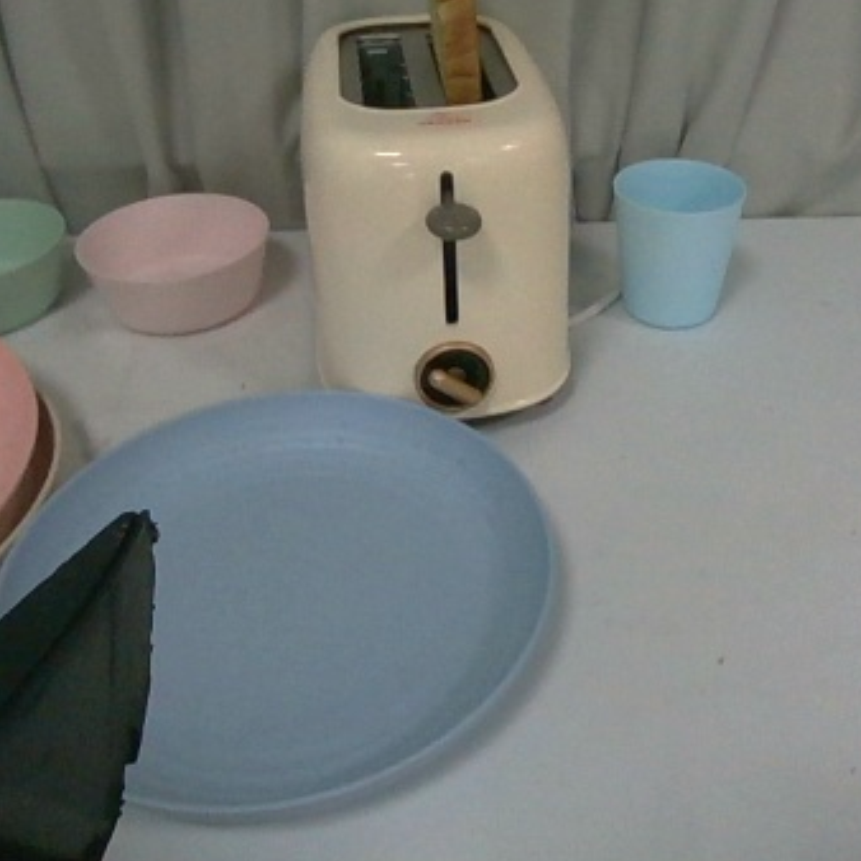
Tell me the along-axis distance from the gripper's tips to the blue plate @ (284, 584). Answer in inches.
9.4 in

To line the tool tip up with the blue plate @ (284, 584), do you move up or down in the image?
down

Where does the blue plate @ (284, 584) sit, left or right, with respect to the gripper?
left

